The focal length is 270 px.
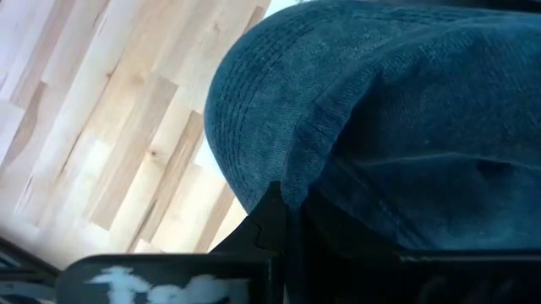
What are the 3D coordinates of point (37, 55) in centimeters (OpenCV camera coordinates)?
(-31.3, -12.8, 36.8)

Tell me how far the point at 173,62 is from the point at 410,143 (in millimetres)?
313

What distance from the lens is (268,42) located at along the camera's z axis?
12.9 centimetres

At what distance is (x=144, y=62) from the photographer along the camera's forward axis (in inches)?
14.09

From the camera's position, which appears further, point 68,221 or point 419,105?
point 68,221

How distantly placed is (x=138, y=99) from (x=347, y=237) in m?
0.363

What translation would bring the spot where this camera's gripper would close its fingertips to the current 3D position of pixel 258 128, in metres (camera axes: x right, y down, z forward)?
(-0.015, -0.028, 0.016)

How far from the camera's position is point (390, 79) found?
11.5 centimetres

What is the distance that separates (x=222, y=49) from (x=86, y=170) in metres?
0.244

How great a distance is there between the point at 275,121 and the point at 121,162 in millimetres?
317

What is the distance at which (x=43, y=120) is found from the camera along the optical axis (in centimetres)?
37.1

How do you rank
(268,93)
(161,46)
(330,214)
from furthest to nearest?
(161,46)
(268,93)
(330,214)

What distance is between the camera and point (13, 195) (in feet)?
1.241

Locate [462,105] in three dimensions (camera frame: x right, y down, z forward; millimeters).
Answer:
(90, -21, 126)

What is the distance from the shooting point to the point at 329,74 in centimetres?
11.7

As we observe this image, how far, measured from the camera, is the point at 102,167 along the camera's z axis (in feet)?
1.204

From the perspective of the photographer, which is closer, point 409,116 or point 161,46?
point 409,116

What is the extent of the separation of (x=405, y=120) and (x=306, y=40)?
6.0 cm

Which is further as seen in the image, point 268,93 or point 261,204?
point 268,93

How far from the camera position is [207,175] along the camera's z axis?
1.170ft

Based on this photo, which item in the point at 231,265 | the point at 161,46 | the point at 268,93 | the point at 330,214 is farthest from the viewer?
the point at 161,46

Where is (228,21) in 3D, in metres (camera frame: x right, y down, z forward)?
(-0.051, -0.164, 0.349)

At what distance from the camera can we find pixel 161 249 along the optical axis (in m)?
0.364

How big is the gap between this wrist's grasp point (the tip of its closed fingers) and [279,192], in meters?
0.016

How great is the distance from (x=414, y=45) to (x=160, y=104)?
0.320 m

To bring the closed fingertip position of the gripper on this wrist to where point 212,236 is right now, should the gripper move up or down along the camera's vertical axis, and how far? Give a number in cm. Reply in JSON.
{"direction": "down", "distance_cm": 9.4}

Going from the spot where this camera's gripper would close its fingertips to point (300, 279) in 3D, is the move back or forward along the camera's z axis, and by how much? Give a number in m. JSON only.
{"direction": "back", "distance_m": 0.029}
